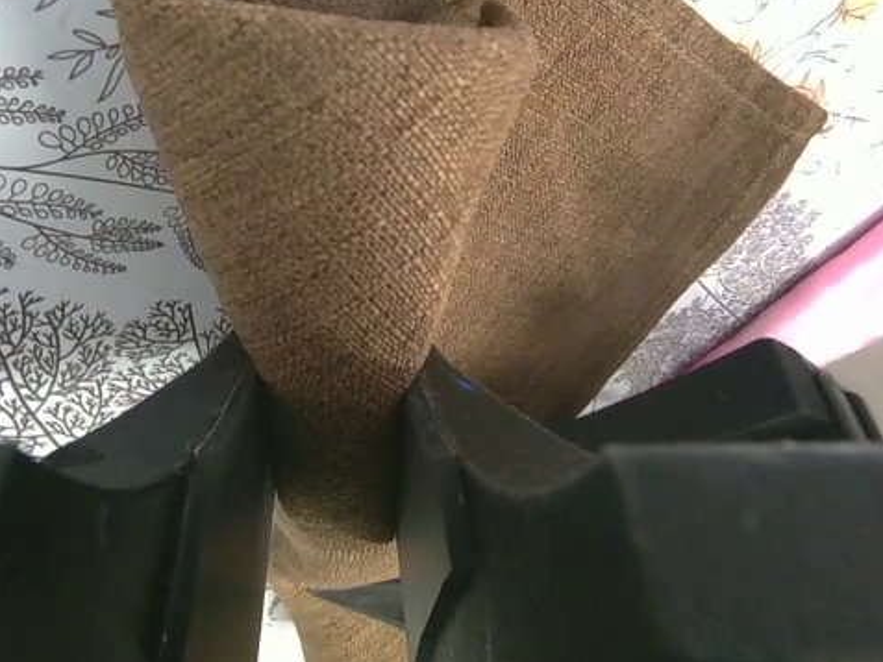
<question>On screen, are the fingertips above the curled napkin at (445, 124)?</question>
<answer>No</answer>
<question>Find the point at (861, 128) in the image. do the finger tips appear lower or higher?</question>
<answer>Lower</answer>
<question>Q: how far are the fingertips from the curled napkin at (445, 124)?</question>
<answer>67 millimetres</answer>
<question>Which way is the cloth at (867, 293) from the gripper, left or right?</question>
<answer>Right</answer>
